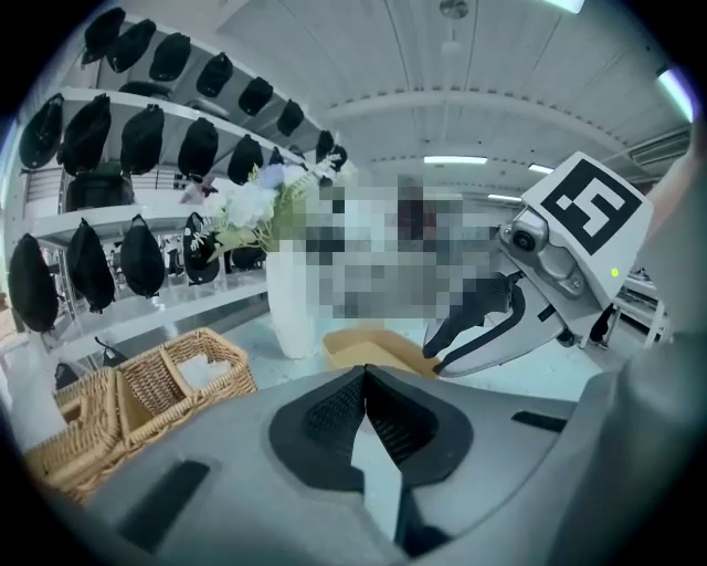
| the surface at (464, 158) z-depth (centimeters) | 230.8 |
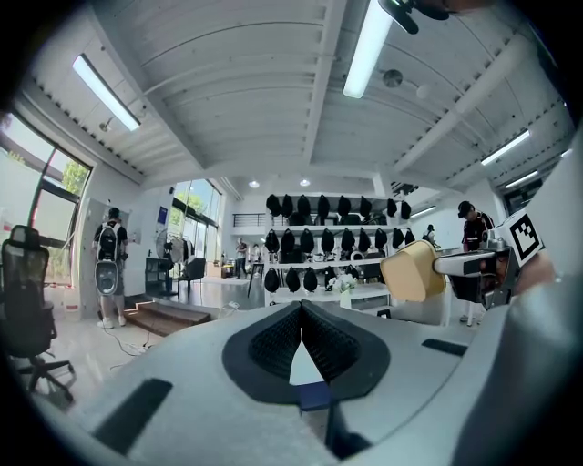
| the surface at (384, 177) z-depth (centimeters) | 226.0 |
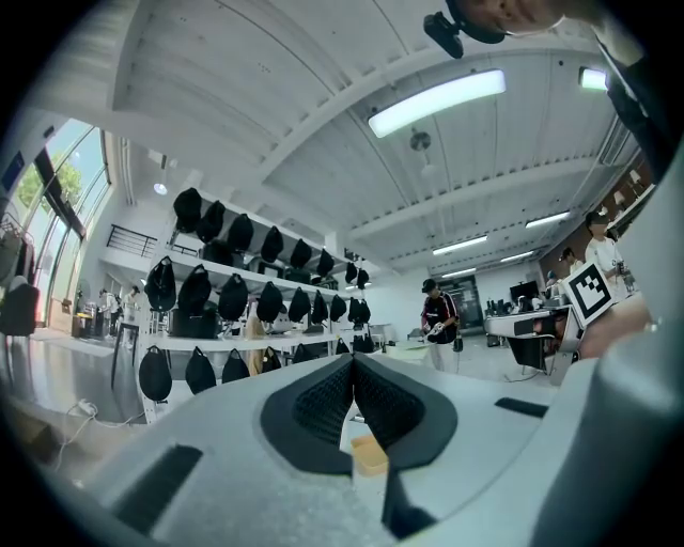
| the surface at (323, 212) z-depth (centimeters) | 252.0 |
